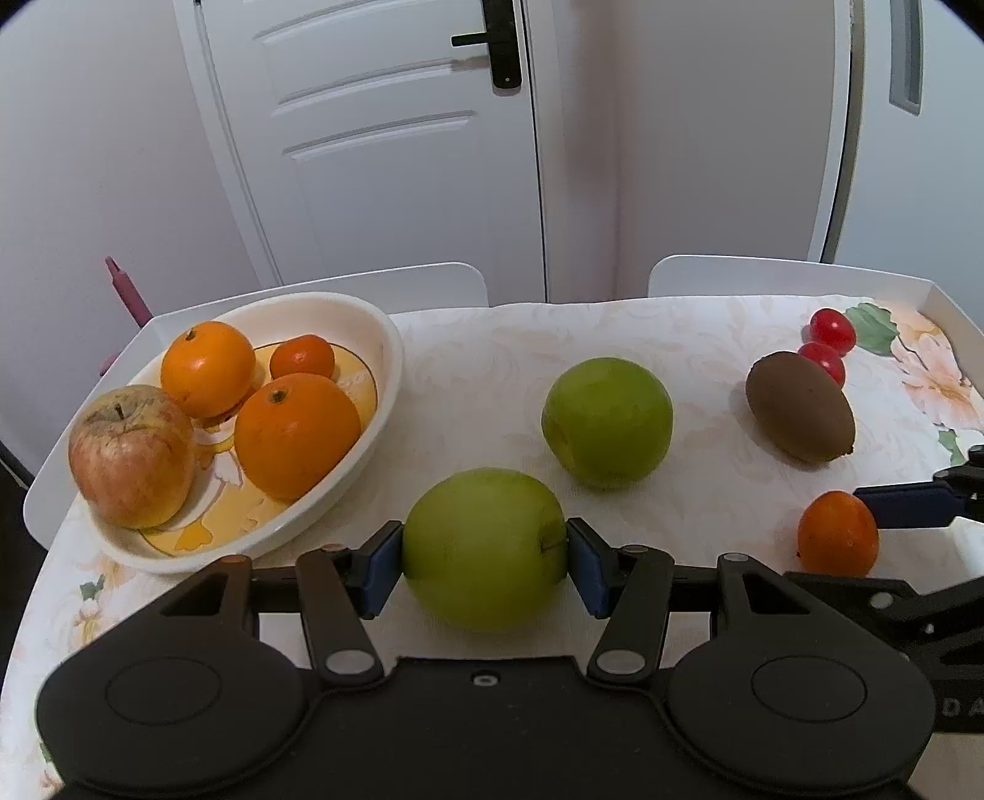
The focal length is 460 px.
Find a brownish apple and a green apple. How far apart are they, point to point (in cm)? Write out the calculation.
Brownish apple: pixel (131, 445), depth ≈ 15.4 cm
Green apple: pixel (486, 537), depth ≈ 12.3 cm
Offset across the image ≈ 15.5 cm
Depth offset = 15.4 - 12.3 = 3.1 cm
Straight-line distance = sqrt(offset across the image^2 + depth offset^2) = sqrt(15.5^2 + 3.1^2) = 15.8 cm
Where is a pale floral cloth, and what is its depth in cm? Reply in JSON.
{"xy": [483, 370], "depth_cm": 25.3}
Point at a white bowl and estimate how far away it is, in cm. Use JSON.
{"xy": [353, 323], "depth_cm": 25.8}
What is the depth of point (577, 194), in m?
1.032
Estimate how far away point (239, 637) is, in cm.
6.2
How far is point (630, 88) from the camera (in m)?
0.713
